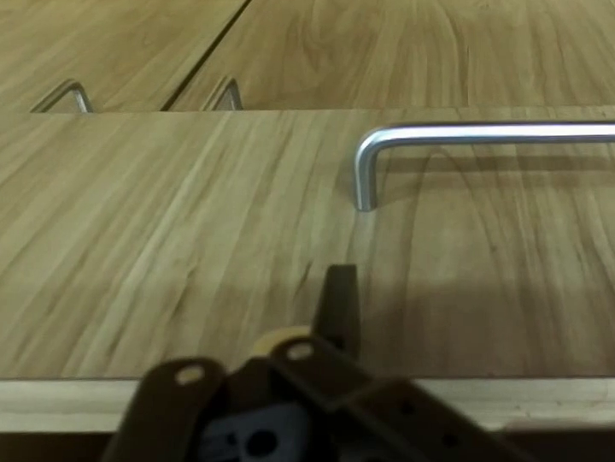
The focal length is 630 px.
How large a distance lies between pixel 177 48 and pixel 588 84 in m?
0.346

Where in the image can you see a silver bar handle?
(520, 133)

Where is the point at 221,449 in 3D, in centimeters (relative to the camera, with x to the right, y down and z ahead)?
(-1.5, 3.8, 11.4)

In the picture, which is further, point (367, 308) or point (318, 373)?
point (367, 308)

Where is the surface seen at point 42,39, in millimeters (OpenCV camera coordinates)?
(-234, -172, 606)

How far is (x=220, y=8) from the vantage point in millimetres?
664

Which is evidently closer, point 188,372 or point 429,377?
point 188,372

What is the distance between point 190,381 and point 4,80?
48.1 centimetres

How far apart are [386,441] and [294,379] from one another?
1.08 inches

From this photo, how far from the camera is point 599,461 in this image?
0.084 metres

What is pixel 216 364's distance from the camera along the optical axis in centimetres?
11.5

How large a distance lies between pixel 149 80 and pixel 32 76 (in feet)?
0.312

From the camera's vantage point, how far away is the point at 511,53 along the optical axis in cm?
51.4

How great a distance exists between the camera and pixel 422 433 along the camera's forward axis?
3.37 inches

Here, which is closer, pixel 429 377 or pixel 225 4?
pixel 429 377

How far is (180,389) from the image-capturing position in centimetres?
10.9

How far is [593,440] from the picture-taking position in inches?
3.50

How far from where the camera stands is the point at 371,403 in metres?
0.093
